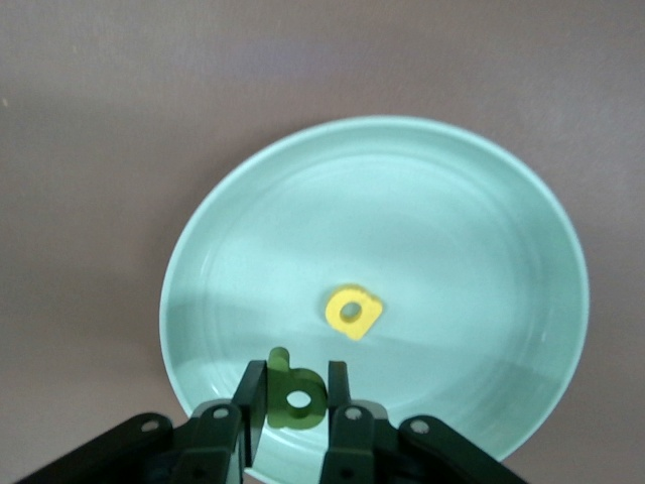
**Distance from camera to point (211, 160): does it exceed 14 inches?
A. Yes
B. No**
B. No

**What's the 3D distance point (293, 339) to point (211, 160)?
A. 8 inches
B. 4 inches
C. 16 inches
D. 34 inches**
B. 4 inches

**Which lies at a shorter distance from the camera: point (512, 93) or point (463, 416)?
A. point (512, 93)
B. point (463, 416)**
A. point (512, 93)

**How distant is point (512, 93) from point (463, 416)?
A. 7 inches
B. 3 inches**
A. 7 inches

